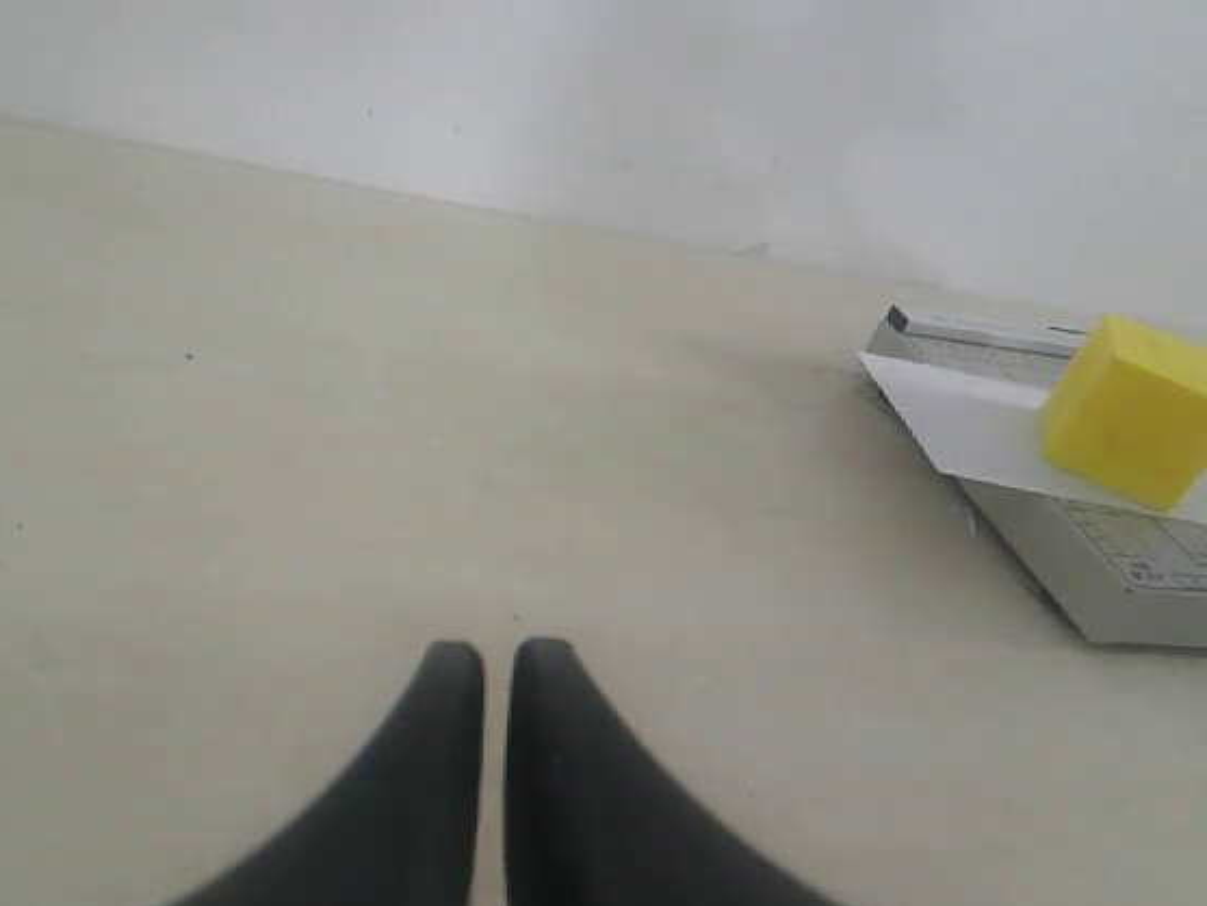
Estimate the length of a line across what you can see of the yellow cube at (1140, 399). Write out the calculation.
Actual size: about 8.0 cm
Edge pixels: (1104, 484), (1169, 335)
Apparent size = sqrt((1169 - 1104)^2 + (484 - 335)^2) = 163 px
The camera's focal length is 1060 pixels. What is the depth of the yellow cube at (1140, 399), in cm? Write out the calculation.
Distance from the camera = focal length * actual size / apparent size = 1060 * 8.0 / 163 = 52.0 cm
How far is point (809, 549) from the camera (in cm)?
45.9
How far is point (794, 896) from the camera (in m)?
0.074
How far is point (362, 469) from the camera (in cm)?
42.7
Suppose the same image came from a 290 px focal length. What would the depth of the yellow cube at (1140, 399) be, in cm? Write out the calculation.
Distance from the camera = focal length * actual size / apparent size = 290 * 8.0 / 163 = 14.2 cm
